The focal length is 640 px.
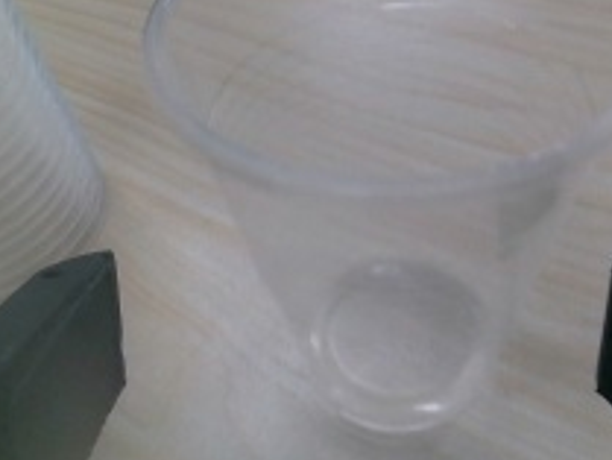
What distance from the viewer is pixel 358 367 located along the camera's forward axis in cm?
15.6

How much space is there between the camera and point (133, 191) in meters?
0.203

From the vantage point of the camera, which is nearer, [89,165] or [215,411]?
[215,411]

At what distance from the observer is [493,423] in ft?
0.470

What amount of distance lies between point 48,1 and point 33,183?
155 mm

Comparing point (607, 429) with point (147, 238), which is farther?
point (147, 238)

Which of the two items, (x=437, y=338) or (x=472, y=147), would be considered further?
(x=472, y=147)

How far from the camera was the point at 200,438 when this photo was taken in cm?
14.9

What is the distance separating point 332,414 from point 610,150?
0.116 metres

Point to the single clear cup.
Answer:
[408,191]

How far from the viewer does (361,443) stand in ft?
0.472

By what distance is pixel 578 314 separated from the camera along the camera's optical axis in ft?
0.517

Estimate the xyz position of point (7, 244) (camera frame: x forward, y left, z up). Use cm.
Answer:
(16.7, 7.8, -0.4)

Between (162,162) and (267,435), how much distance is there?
0.101m

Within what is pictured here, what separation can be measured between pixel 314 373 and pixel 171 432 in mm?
37

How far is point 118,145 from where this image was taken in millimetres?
218

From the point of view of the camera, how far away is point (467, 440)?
0.141m

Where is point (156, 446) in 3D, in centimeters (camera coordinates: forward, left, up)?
(14.9, 3.5, -5.1)
